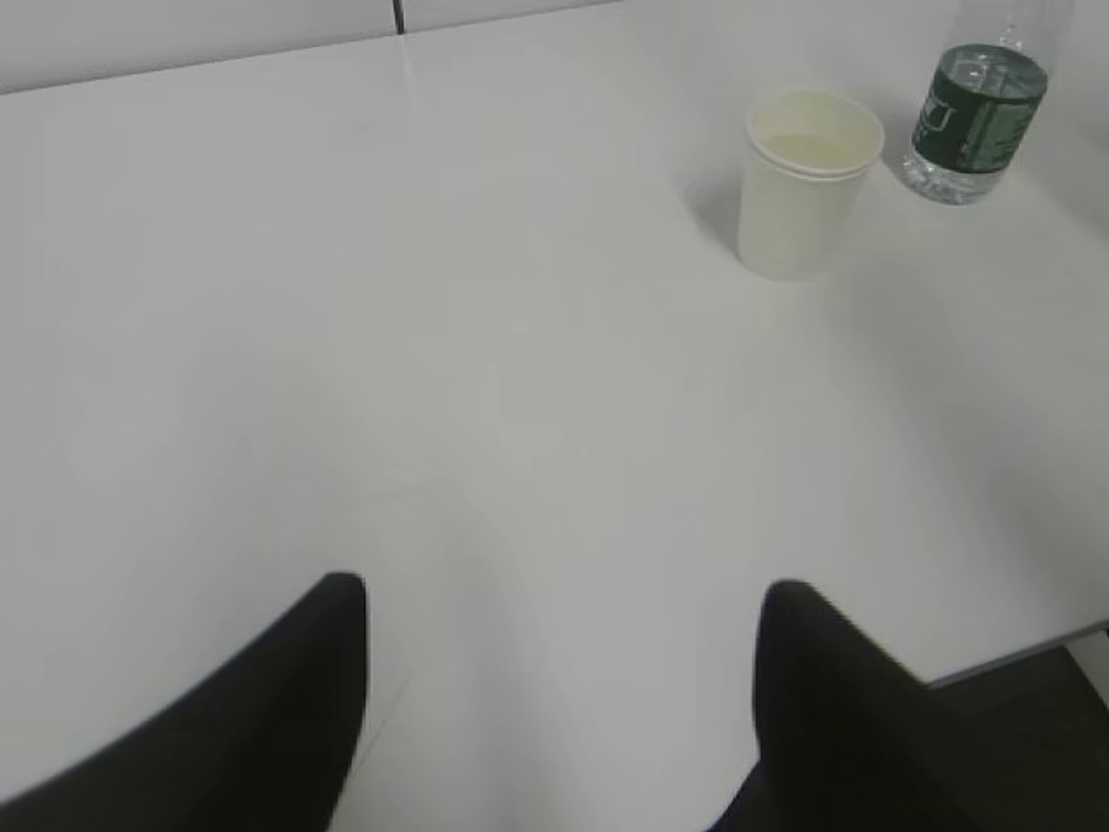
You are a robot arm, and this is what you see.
**Question:** Before I do anything, I need to know how wide the paper cup is. Measure in cm.
**Answer:** Just about 5.9 cm.

**Question:** Sanity check: how long is the paper cup really? Measure in cm.
**Answer:** About 10.1 cm, I think.

**Question:** Estimate the camera's range to the bottle. Measure in cm.
**Answer:** 48.6 cm from the camera.

**Question:** What's the z-distance of the paper cup from the camera? Measure in cm.
**Answer:** It's about 43.2 cm away.

